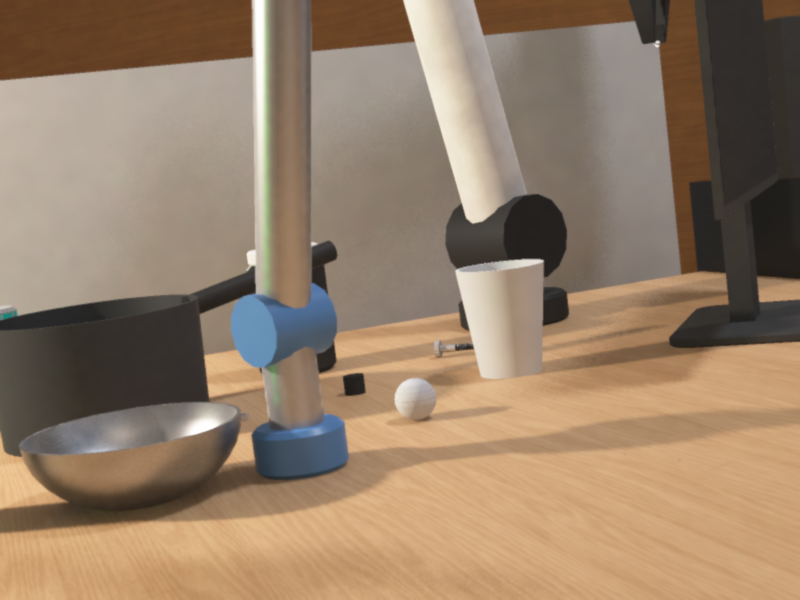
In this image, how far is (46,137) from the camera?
1.67 metres

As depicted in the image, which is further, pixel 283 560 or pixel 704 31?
pixel 704 31

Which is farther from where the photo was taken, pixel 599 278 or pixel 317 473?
pixel 599 278

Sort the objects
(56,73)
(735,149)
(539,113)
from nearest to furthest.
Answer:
(735,149) → (539,113) → (56,73)

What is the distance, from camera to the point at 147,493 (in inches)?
35.28

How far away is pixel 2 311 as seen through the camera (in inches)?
56.17

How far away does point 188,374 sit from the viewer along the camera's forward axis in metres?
1.19

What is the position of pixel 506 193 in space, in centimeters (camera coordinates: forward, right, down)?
(156.0, 12.8, -12.8)

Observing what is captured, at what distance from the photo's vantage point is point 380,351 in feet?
4.99

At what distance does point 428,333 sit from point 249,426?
0.49m

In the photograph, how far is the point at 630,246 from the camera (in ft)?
6.48

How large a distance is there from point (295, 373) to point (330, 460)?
6.9 centimetres

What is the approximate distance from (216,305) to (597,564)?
671 millimetres

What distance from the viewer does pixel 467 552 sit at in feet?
2.41

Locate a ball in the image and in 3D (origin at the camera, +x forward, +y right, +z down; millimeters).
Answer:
[415,399], at (1092, 13, 84)

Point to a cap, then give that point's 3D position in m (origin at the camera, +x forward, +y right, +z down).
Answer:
(354,384), at (1.258, -0.044, 0.082)

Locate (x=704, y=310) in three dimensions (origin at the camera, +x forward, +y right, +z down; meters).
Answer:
(1.463, 0.343, 0.012)

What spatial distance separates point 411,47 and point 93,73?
1.458 feet

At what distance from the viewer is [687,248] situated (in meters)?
3.94
